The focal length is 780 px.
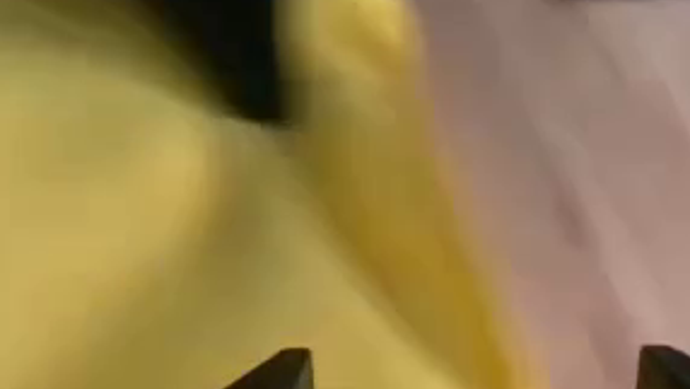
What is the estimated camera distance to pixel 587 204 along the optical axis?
194mm

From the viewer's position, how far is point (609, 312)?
18.0cm

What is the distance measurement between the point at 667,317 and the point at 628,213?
2.8cm

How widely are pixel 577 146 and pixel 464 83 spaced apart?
3.4 cm

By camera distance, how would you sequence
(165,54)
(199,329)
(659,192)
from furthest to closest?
(659,192)
(165,54)
(199,329)

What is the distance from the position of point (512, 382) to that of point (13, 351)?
0.322 ft

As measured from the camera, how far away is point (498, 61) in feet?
0.686

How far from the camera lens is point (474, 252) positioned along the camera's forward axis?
17.8 centimetres

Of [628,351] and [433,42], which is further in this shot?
[433,42]

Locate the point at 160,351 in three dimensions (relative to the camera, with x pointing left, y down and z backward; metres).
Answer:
(0.035, 0.030, -0.152)

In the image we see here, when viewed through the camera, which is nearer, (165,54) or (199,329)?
(199,329)

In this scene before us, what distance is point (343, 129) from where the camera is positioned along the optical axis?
0.180 m

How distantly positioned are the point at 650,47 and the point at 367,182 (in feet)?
0.342

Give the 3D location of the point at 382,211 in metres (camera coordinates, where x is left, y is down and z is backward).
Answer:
(-0.009, 0.004, -0.174)

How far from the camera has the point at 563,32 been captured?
0.219 m

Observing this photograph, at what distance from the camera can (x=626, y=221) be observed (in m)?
0.194

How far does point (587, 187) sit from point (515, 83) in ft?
0.111

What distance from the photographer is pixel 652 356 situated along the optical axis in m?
0.098

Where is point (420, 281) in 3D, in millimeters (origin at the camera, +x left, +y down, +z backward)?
(-17, 19, -169)

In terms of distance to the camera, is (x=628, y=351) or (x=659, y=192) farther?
(x=659, y=192)

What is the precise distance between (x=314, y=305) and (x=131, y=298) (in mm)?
36

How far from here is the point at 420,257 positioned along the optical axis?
0.171m

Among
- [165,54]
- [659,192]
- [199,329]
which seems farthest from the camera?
[659,192]
